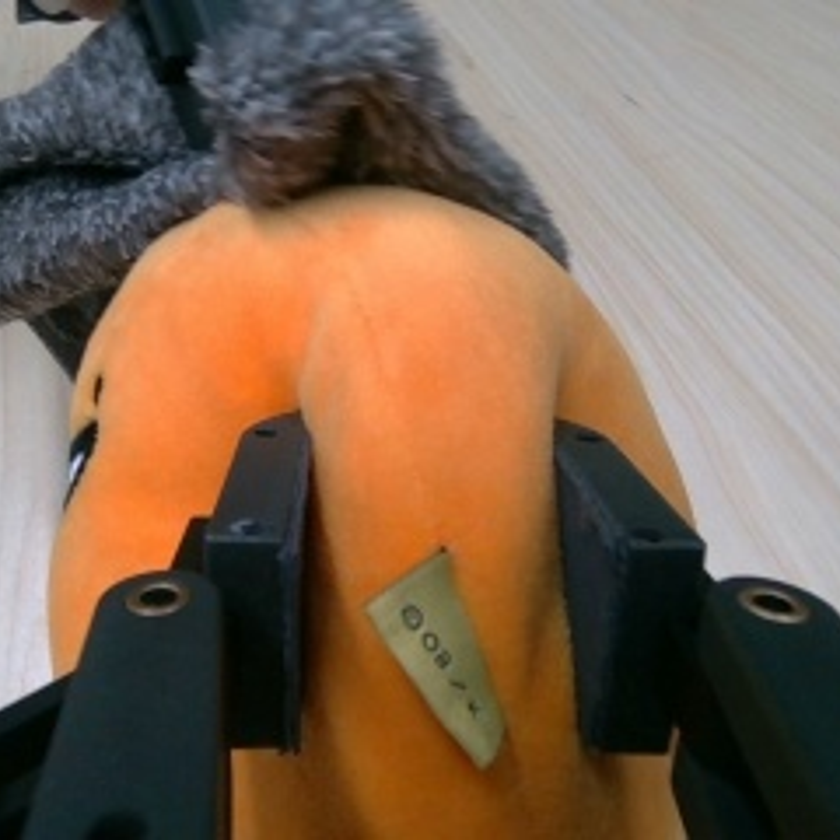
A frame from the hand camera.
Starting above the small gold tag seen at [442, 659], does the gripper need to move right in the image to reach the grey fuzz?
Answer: no
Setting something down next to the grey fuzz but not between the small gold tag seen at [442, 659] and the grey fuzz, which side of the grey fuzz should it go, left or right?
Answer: left
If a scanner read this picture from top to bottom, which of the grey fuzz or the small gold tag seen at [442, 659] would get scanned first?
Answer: the grey fuzz
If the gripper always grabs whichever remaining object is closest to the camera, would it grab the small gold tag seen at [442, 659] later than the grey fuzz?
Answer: no
